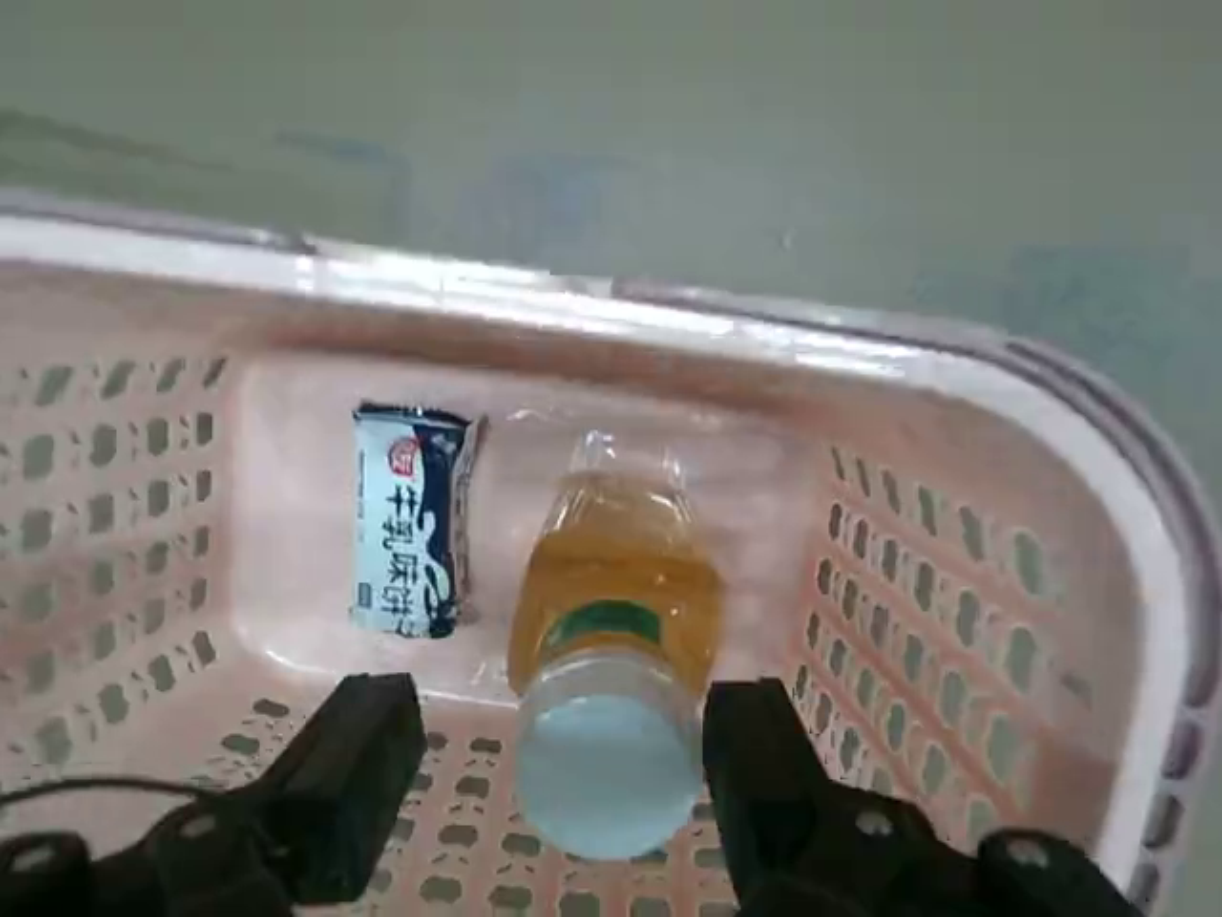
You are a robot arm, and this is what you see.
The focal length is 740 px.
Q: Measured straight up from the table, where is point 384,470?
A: About 2.5 centimeters.
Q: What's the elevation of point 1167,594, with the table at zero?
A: About 17.5 centimeters.
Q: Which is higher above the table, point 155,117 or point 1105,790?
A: Point 1105,790.
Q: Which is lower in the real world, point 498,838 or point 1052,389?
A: Point 498,838.
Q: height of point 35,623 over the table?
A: About 9.7 centimeters.
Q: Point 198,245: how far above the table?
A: About 16.8 centimeters.
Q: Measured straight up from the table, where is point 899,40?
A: About 0.0 centimeters.
